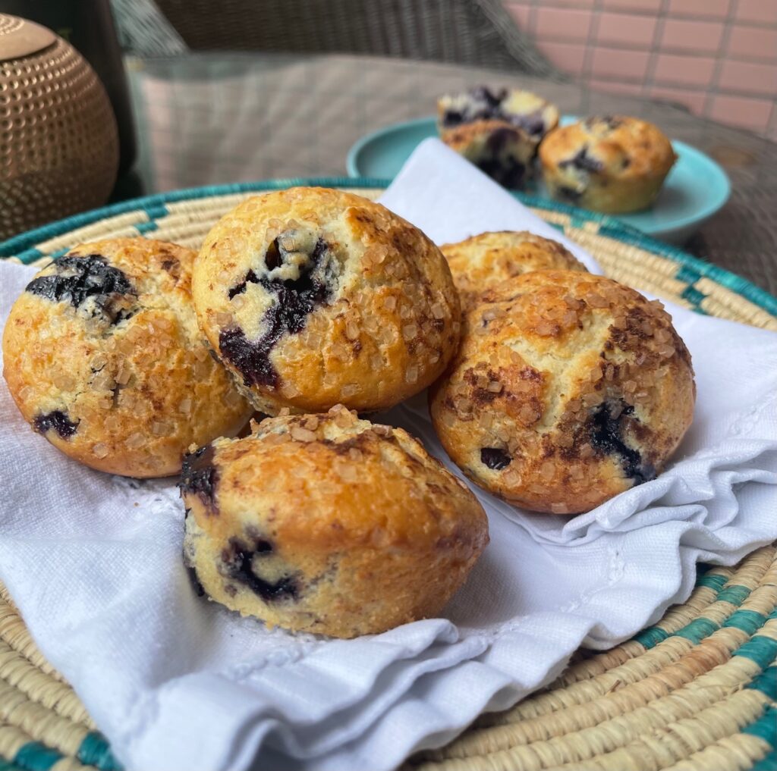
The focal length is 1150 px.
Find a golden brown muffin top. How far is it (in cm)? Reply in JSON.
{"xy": [331, 486], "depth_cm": 25.0}
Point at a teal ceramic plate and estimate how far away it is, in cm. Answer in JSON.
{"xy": [657, 221], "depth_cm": 49.9}
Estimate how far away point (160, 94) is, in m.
0.63
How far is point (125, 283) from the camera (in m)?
0.30
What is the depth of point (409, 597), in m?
0.26
